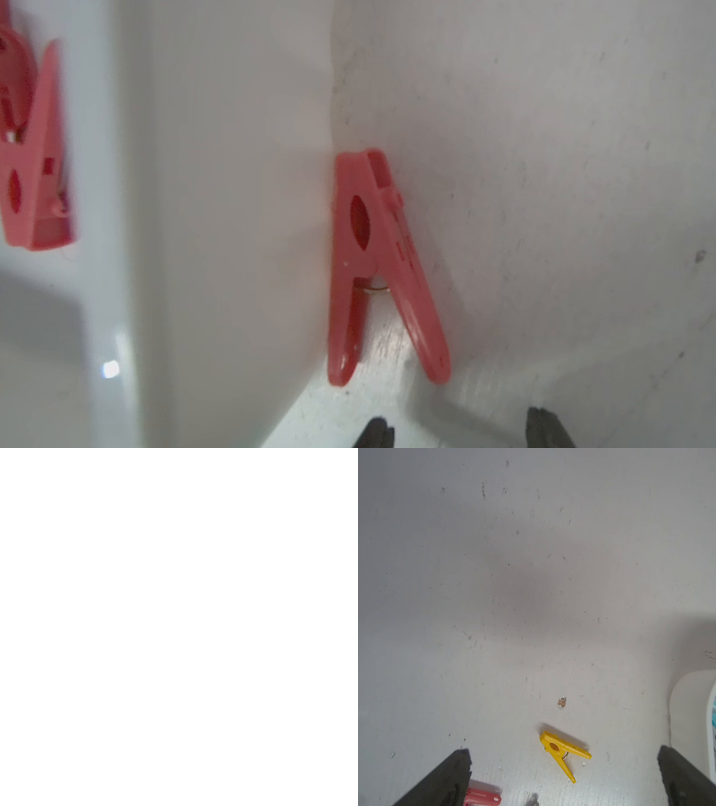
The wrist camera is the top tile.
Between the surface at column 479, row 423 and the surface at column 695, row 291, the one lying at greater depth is the surface at column 479, row 423.
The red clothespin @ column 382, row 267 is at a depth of 0.092 m.
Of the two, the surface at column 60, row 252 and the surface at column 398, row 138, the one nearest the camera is the surface at column 398, row 138.
